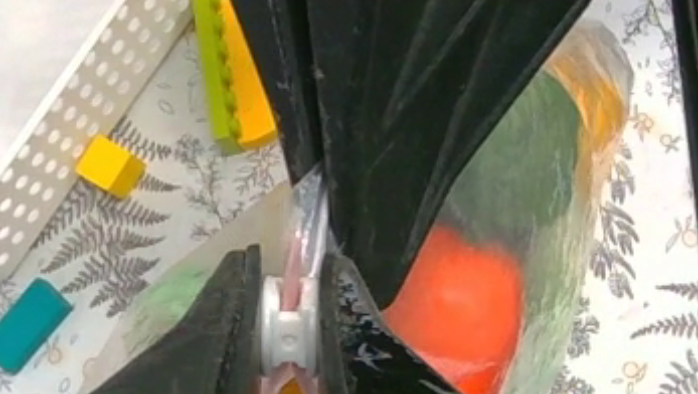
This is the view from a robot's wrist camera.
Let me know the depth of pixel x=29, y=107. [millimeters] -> About 522mm.
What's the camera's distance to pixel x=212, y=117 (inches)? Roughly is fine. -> About 19in.
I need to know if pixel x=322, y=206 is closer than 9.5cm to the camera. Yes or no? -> No.
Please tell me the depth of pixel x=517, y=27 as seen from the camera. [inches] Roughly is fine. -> I'd say 6in.
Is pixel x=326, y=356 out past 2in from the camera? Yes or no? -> Yes.
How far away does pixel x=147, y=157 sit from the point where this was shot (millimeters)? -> The depth is 502mm.
